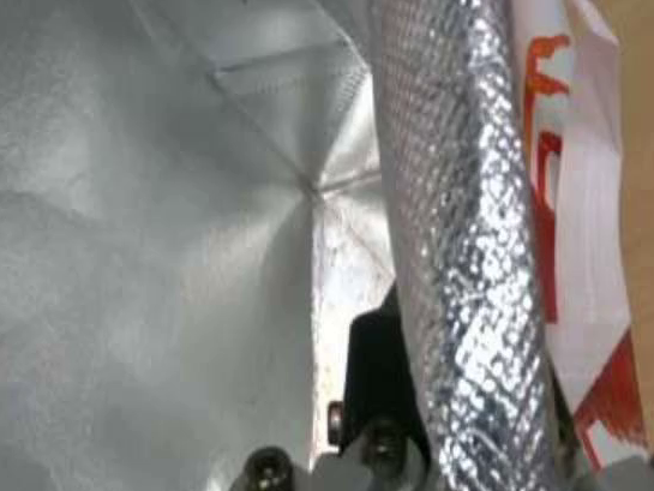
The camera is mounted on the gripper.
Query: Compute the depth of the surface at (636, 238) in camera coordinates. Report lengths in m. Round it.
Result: 0.36 meters.
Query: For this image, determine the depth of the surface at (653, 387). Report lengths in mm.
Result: 306 millimeters.
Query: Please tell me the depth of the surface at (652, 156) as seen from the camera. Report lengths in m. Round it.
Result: 0.38 meters.
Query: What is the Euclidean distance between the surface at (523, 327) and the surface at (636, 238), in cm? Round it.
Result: 32 centimeters.
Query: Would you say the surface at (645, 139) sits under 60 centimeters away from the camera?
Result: Yes.
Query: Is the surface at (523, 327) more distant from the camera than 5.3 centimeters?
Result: Yes.
